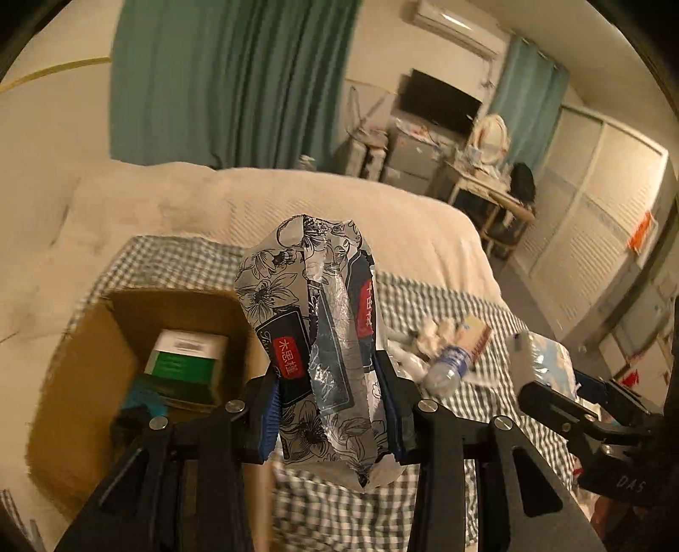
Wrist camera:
Which would the camera see as farther away: the point at (341,432) or the point at (520,216)? Tell me briefly. -> the point at (520,216)
Would you say the point at (418,351) is behind the point at (480,178), depth-wise, from the camera's view? -> No.
Do you think the point at (222,379) or the point at (542,256) is closer to the camera? Tell me briefly. -> Going with the point at (222,379).
